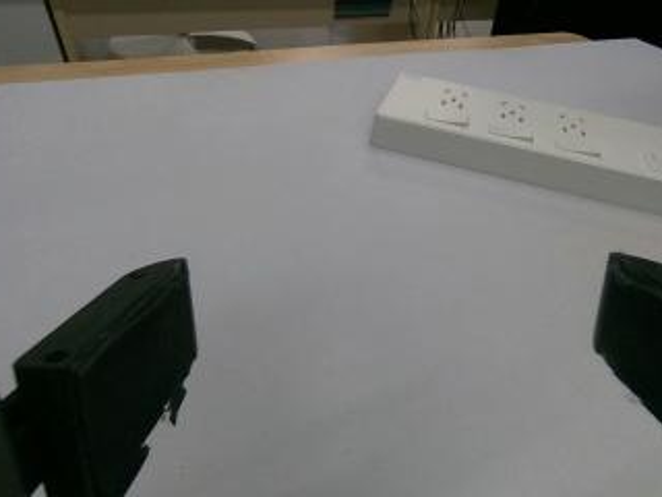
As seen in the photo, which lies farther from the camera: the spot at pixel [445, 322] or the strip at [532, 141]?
The strip at [532, 141]
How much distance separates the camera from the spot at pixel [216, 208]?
0.26 m
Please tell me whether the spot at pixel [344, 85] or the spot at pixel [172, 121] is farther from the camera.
The spot at pixel [344, 85]
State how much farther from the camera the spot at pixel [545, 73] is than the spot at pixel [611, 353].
0.38 m
